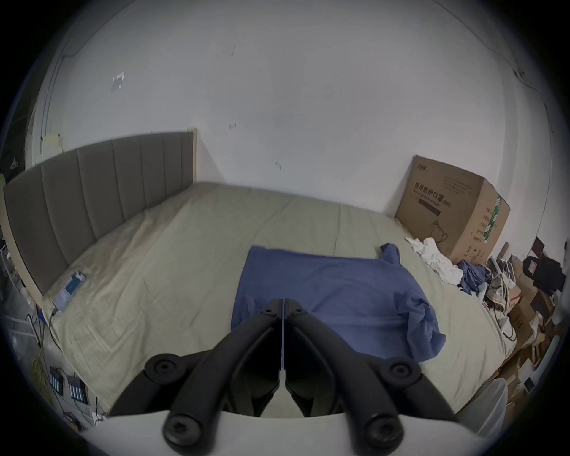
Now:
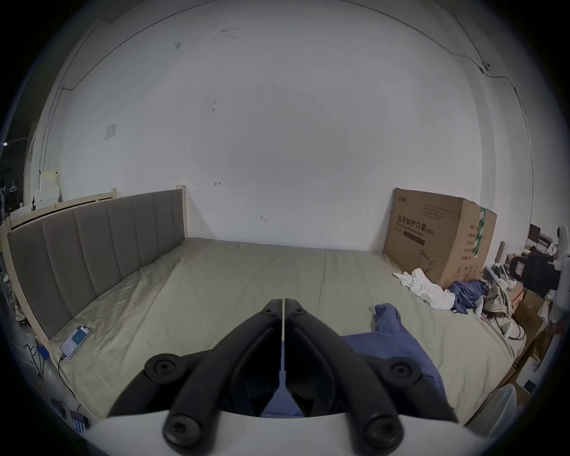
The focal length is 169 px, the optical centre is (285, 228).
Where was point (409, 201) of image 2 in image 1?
[428, 170]
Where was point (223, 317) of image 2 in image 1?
[233, 257]
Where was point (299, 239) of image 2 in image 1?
[313, 190]
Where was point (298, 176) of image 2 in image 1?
[319, 125]
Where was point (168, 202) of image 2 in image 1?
[178, 144]
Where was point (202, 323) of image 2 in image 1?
[208, 262]
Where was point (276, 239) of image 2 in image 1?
[289, 187]
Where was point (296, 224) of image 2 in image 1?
[311, 174]
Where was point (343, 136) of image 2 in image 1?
[369, 93]
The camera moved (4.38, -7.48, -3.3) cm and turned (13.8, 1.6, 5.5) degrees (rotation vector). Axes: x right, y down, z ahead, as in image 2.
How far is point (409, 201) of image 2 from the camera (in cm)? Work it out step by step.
Match in image 1: (428, 170)
Lens distortion: too large to triangulate
Depth by eye ≈ 89.1 cm
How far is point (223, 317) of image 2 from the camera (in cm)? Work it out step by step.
Match in image 1: (233, 257)
Lens distortion: too large to triangulate
Depth by eye ≈ 46.0 cm
